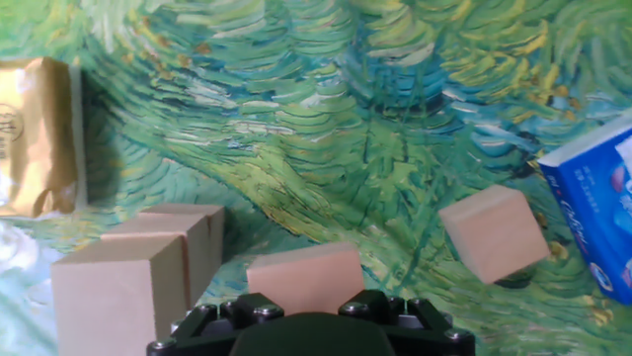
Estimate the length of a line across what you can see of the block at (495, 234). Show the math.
Actual span ~ 7.5 cm
Opposite edges: (476, 194), (513, 272)
Span in pixels = sqrt((513 - 476)**2 + (272 - 194)**2) = 86 px
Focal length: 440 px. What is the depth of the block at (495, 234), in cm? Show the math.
Distance from the camera = focal length * actual span / span in pixels = 440 * 7.5 / 86 = 38.4 cm
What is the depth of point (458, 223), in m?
0.379
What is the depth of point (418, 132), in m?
0.422
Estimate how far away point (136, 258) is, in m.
0.258
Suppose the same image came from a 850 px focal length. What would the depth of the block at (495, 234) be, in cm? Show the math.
Distance from the camera = focal length * actual span / span in pixels = 850 * 7.5 / 86 = 74.1 cm
